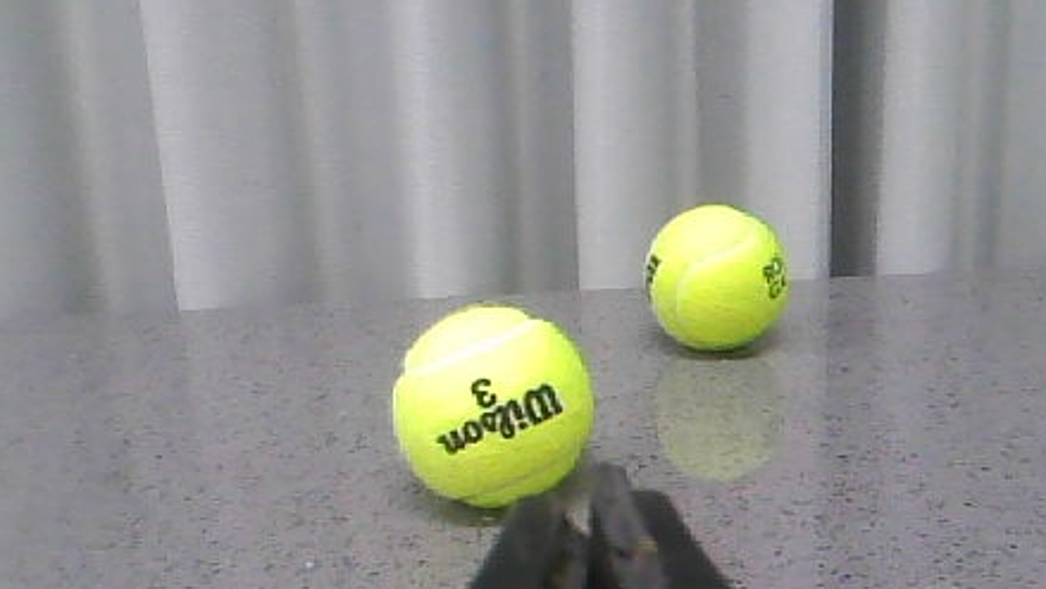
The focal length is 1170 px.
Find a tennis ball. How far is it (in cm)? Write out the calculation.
Pixel: (494, 387)
Opposite edges: (493, 306), (493, 506)
Size in the image = 506 − 306 = 200 px
Physical size ≈ 6.7 cm
Distance from the camera = focal length × physical size / size in the image = 1170 × 6.7 / 200 = 39.2 cm
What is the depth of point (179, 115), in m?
0.645
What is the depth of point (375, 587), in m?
0.353
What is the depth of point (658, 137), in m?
0.675
